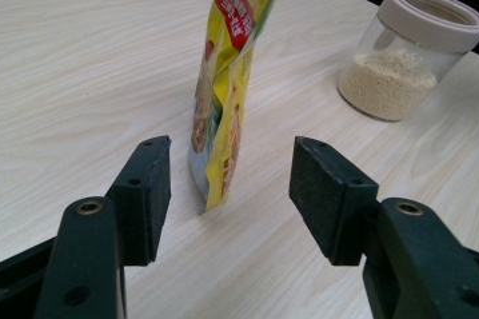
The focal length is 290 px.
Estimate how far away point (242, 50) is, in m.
0.098
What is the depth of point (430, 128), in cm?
28.7
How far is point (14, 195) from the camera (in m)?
0.173
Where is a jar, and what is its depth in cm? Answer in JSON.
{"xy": [423, 32], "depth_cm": 22.0}
